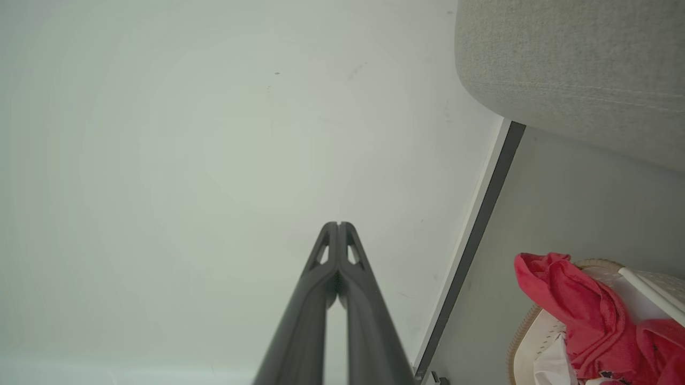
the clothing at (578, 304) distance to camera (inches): 13.2
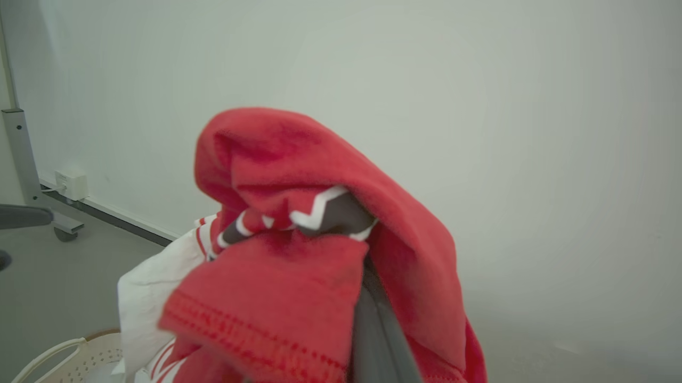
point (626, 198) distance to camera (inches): 19.1
